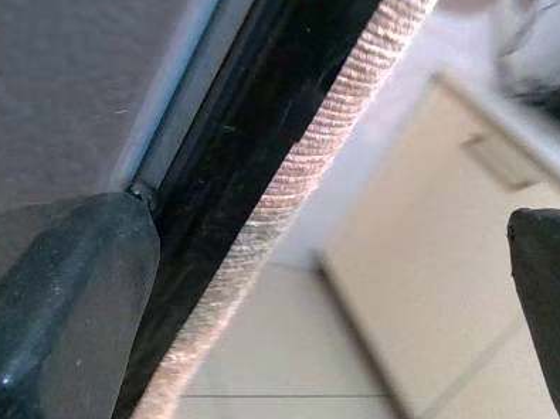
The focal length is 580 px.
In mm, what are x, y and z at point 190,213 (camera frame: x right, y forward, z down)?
(-16, 105, 1)

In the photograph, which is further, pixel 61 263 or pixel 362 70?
pixel 362 70

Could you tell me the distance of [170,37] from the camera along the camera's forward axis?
0.293 ft

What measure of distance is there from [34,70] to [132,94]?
0.01m

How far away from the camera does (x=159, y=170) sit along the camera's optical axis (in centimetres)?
10.2

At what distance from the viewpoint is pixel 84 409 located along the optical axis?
6.9 cm

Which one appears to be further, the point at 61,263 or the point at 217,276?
the point at 217,276

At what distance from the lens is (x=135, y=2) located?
8.6 centimetres

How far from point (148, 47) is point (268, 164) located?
28 mm

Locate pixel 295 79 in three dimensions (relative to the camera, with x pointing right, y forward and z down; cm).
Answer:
(0.2, 9.2, -2.1)

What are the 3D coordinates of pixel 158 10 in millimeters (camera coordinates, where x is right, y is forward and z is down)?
(-19, 87, -31)

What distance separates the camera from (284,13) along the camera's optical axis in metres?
0.09

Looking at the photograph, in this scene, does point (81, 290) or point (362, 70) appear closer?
point (81, 290)

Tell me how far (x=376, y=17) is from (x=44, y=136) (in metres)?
0.06

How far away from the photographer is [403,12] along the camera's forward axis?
0.09m

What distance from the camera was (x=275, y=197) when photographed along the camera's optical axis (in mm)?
107

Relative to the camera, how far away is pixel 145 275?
9.7 centimetres

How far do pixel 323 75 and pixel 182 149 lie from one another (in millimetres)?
27

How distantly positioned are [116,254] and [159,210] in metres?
0.03

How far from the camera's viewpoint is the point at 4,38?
3.37 inches

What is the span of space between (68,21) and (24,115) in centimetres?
1.6
